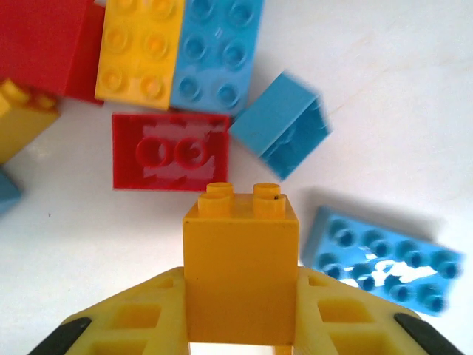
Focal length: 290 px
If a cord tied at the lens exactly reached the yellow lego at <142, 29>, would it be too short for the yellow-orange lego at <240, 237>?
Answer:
No
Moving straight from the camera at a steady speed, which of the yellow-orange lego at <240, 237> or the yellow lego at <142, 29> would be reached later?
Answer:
The yellow lego
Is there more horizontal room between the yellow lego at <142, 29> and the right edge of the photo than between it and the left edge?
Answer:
Yes
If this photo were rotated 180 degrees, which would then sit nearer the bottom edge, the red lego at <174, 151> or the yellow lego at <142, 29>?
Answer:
The yellow lego
